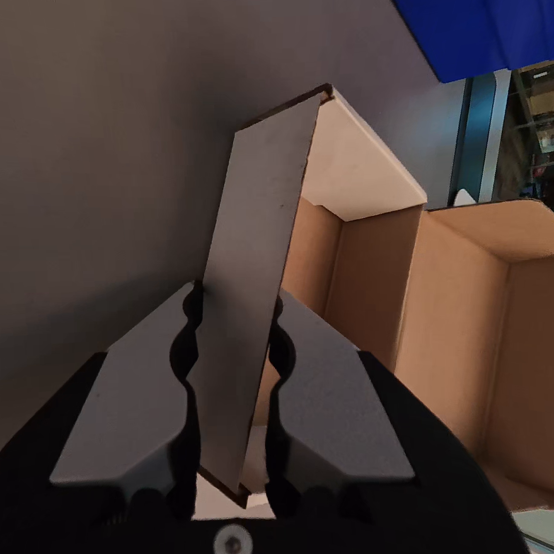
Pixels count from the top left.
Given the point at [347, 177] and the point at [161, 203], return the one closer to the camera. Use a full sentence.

In the depth comparison of the point at [347, 177] and the point at [161, 203], the closer one is the point at [161, 203].

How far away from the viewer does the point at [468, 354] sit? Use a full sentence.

Looking through the camera, the point at [468, 354] is about 23.1 cm away.

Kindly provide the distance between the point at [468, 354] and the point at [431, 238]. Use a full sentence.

The vector from the point at [468, 354] to the point at [431, 238] has a length of 8.4 cm.

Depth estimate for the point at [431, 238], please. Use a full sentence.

Relative to the camera, the point at [431, 238] sits at a depth of 21.1 cm.

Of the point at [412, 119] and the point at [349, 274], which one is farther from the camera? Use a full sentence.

For the point at [349, 274] versus the point at [412, 119], the deeper object is the point at [412, 119].

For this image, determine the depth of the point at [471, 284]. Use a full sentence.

The camera sees the point at [471, 284] at a depth of 23.4 cm.

